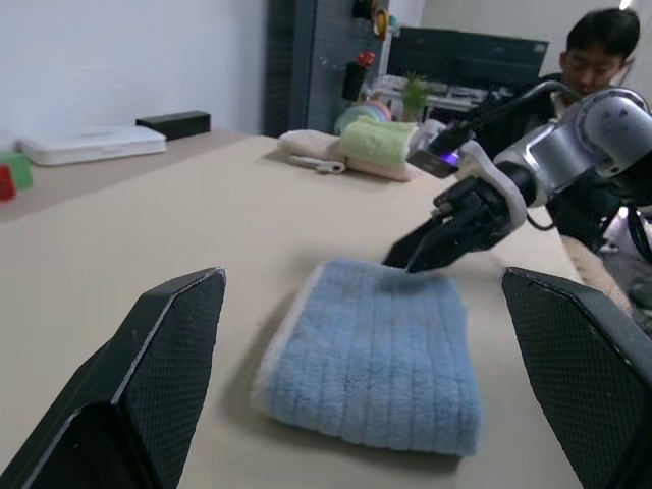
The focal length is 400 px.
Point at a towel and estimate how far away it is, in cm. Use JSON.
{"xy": [365, 366], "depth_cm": 23.1}
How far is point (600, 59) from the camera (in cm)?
102.1
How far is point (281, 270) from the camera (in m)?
0.376
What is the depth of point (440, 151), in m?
0.357
